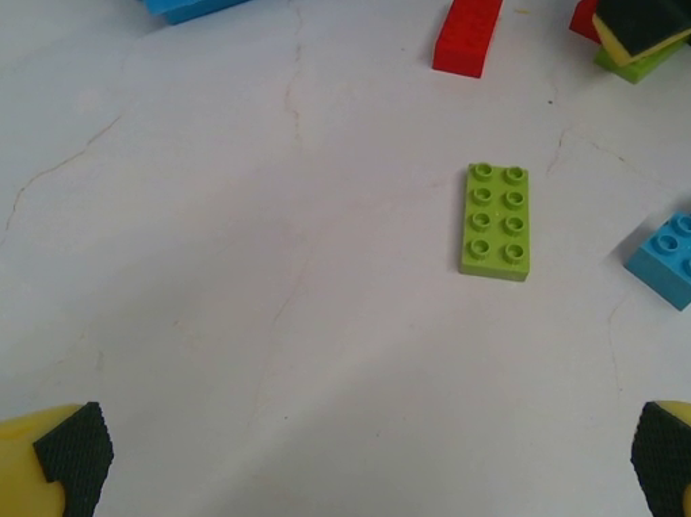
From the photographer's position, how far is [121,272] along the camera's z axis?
26.2 cm

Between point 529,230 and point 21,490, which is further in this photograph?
point 529,230

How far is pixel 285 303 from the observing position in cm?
25.0

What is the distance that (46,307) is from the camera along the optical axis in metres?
0.254

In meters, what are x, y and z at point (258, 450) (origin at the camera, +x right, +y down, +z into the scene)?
(-0.035, 0.076, 0.217)

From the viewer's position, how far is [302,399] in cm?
22.6

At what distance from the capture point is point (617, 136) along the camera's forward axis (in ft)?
0.980

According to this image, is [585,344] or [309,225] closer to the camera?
[585,344]

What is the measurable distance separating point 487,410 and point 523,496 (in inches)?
1.33

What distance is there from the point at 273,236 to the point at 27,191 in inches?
5.56

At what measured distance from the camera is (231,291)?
25.4 cm

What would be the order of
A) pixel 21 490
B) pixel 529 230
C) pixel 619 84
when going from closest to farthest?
1. pixel 21 490
2. pixel 529 230
3. pixel 619 84

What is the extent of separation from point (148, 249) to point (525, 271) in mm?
183

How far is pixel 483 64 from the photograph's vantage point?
0.319 metres

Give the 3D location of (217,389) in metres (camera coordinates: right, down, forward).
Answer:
(-0.054, 0.055, 0.230)

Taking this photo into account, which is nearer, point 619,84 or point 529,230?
point 529,230

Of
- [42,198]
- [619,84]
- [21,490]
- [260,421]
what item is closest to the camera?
[21,490]

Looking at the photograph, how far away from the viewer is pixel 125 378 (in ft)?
0.768

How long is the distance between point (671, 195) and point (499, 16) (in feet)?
0.571

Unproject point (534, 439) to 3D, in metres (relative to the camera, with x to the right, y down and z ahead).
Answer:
(0.076, 0.072, 0.214)

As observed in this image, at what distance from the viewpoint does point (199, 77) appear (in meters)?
0.336

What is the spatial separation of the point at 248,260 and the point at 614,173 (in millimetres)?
201

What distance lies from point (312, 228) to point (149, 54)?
0.183 m
